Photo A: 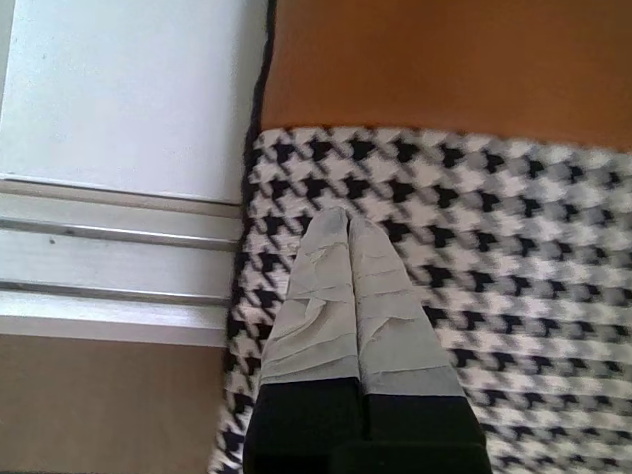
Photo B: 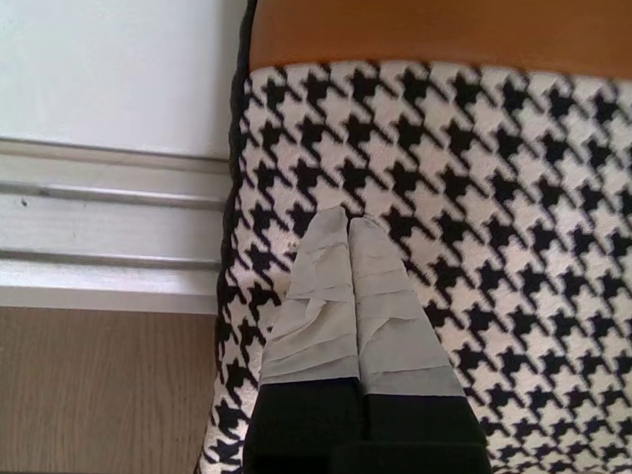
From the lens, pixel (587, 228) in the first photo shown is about 0.250 m away.
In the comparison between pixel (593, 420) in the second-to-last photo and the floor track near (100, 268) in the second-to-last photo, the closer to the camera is pixel (593, 420) in the second-to-last photo.
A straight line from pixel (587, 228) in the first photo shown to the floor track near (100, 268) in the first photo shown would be 0.298 m long.
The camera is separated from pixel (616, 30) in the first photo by 0.257 m.
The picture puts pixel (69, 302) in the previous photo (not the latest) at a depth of 0.304 m.
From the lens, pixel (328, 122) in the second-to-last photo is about 0.247 m away.
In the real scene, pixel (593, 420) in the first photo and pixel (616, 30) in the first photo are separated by 0.218 m, point to point.
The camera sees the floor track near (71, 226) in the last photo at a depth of 0.282 m.
